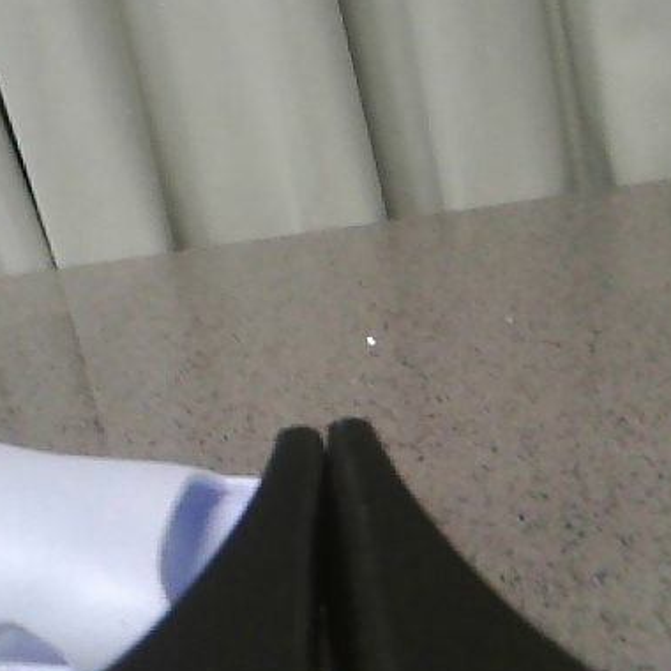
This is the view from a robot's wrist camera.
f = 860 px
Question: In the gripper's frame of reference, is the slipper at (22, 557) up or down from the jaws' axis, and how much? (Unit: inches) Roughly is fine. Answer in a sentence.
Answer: The gripper's vertical error to the slipper at (22, 557), expressed in its own frame, is 4 inches down.

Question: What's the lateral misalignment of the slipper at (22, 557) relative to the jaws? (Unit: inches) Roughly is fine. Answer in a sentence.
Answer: The TCP must translate sideways to align with the slipper at (22, 557), by 3 inches to the left.

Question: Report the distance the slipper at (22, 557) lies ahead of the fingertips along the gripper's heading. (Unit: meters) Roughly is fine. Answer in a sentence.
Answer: Along where the gripper points, the separation between its tips and the slipper at (22, 557) is 0.11 meters.

